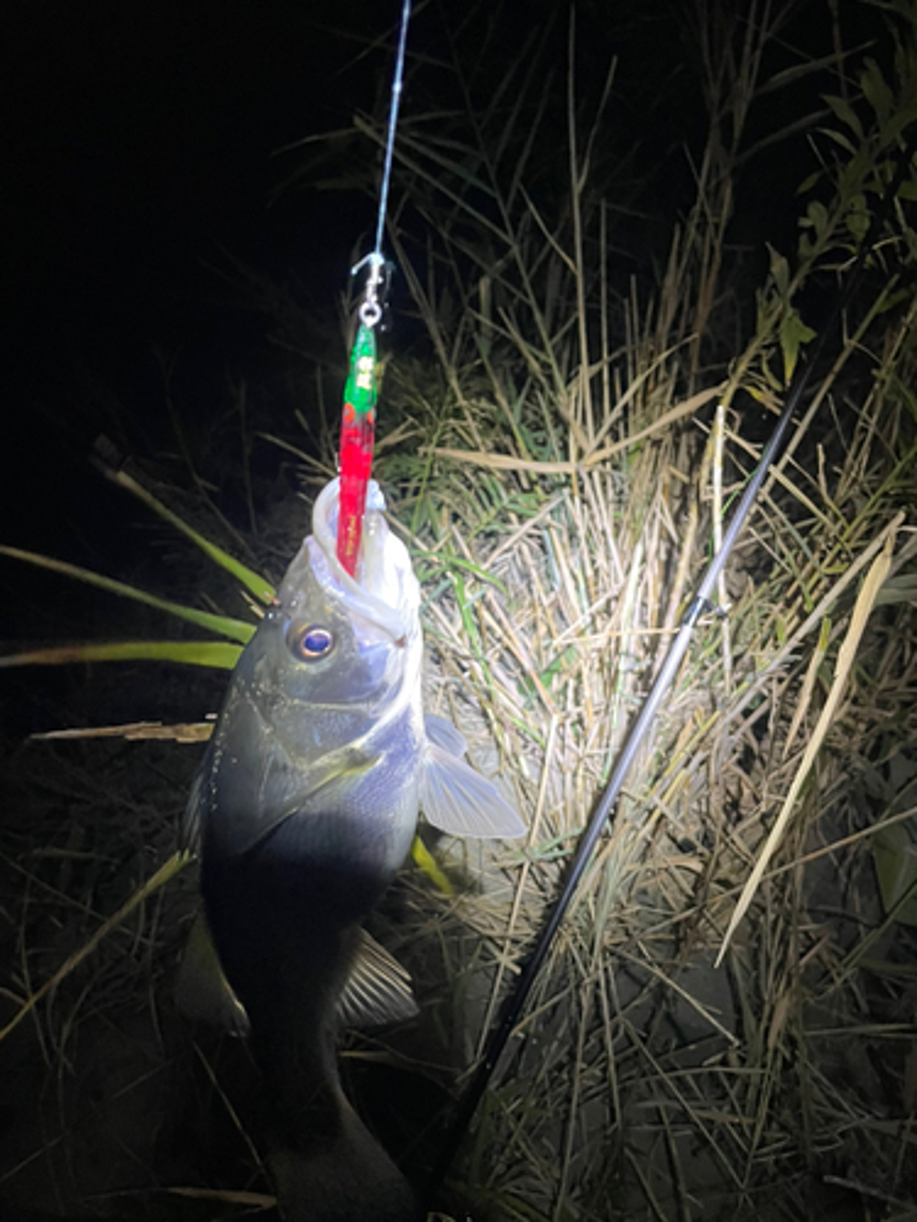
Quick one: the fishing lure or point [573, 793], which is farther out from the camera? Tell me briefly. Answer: Point [573, 793] is deeper.
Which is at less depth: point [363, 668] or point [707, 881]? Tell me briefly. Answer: Going with point [363, 668].
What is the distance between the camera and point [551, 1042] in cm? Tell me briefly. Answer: Close to 33.1 centimeters.
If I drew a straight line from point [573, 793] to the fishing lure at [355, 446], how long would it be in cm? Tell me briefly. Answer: ~17.6 centimeters
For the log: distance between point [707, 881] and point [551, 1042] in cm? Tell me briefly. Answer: 10.0 centimeters
